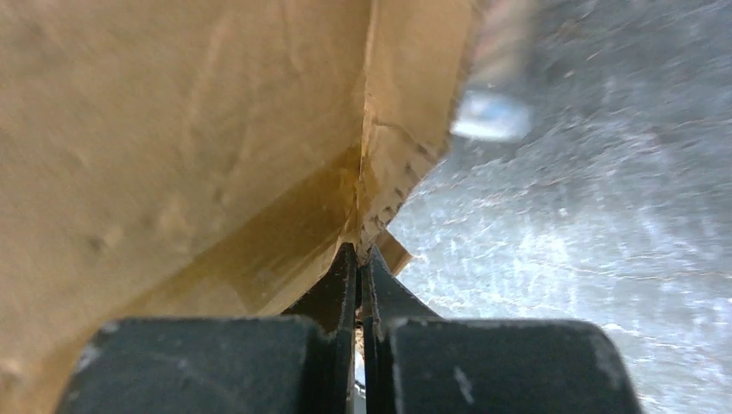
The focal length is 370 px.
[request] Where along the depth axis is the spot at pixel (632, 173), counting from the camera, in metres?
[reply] 0.182 m, roughly.
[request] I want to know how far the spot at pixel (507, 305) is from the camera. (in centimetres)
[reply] The depth is 25.2 cm.
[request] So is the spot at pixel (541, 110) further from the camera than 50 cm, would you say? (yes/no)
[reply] No.
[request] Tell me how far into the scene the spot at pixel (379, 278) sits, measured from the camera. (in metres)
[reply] I'd estimate 0.104 m.
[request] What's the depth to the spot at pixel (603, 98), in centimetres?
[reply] I'd say 18.3 cm.
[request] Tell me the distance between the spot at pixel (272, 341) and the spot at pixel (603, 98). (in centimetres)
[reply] About 20.7 cm, straight-line.
